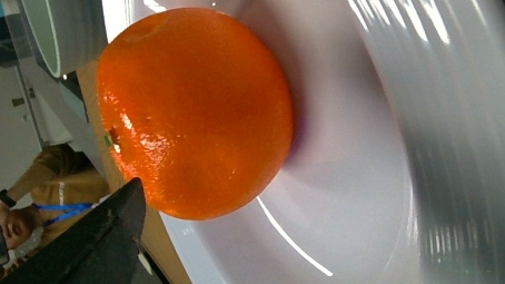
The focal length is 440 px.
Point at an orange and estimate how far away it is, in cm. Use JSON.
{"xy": [195, 96], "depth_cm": 13.0}
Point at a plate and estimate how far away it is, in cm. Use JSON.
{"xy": [330, 274], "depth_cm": 15.6}
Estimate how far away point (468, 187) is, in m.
0.068
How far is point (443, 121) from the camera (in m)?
0.069
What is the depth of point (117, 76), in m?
0.136
